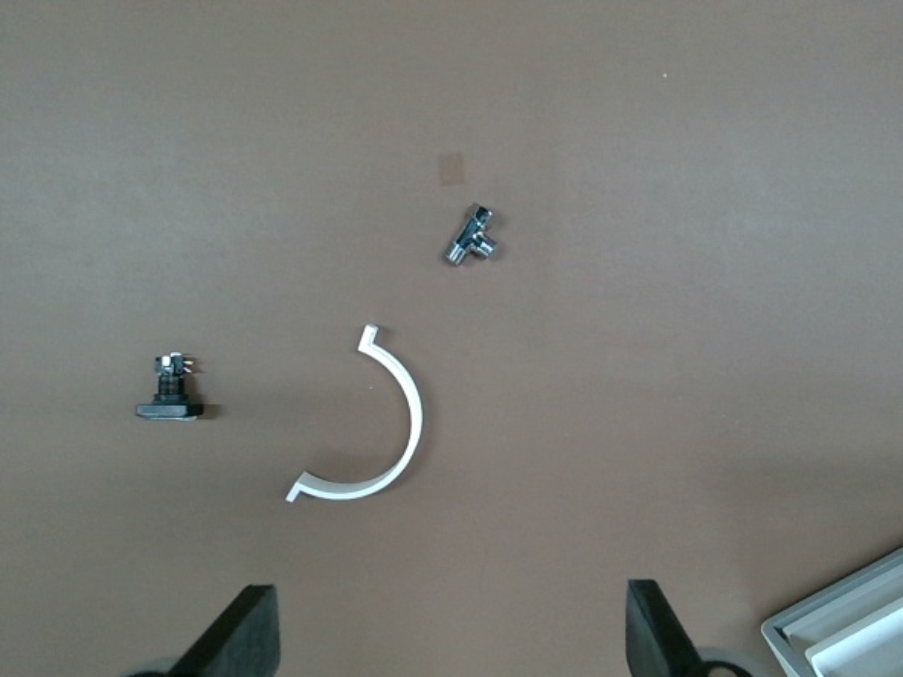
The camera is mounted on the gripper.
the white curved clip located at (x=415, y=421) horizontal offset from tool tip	left by 7 cm
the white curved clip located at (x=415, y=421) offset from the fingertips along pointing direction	42 cm
